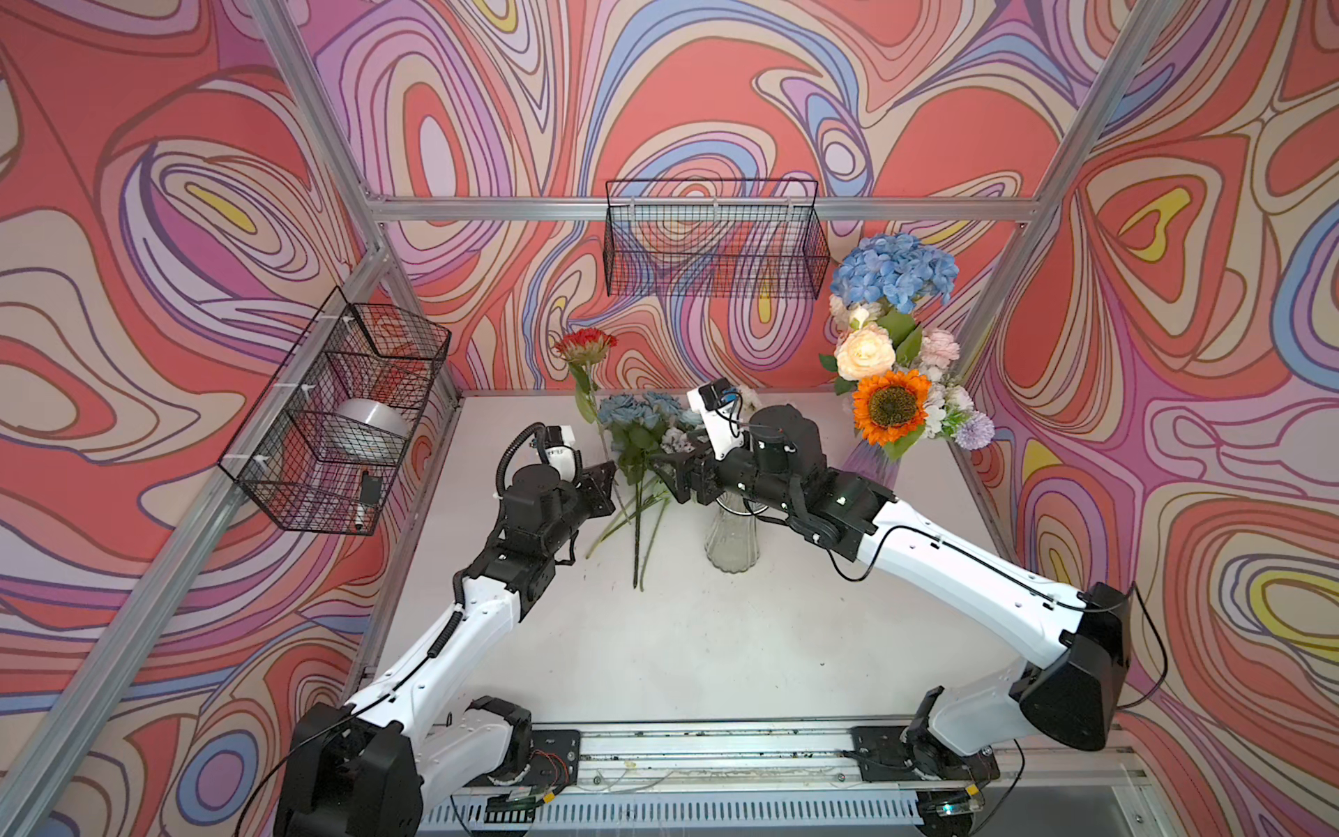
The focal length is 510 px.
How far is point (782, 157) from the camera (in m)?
0.90
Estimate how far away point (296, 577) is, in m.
0.76
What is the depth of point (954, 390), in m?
0.83
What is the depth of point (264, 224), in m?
0.70
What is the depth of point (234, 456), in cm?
63.2
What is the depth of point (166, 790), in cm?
55.0
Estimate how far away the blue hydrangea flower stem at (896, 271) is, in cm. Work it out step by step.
Actual span ≈ 17.0 cm
Opposite edges: (840, 261), (953, 281)
Span in pixels = √((953 - 840)² + (281 - 261)²) = 115 px
Distance from the camera = focal length × actual span / span in pixels = 510 × 17.0 / 115 = 75.4 cm
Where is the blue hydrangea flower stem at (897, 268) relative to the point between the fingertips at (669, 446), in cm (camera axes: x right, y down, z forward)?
33.6, -26.2, 4.5
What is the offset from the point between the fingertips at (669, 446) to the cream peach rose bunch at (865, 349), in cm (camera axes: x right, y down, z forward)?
27.9, -13.8, 1.8
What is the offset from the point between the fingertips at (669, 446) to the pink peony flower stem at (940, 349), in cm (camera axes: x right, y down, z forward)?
45.4, -16.2, 14.9
